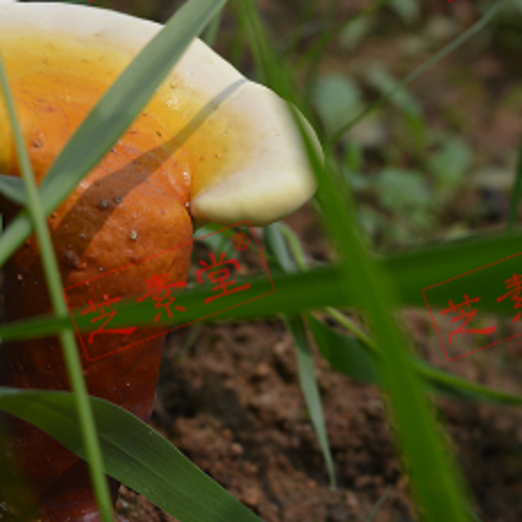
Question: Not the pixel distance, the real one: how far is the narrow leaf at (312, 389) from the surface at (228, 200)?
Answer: about 2.8in

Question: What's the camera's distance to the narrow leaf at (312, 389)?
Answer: about 10.4in

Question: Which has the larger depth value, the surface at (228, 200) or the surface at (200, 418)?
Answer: the surface at (200, 418)

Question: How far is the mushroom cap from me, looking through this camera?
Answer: about 8.9in

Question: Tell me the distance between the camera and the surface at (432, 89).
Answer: about 18.5in

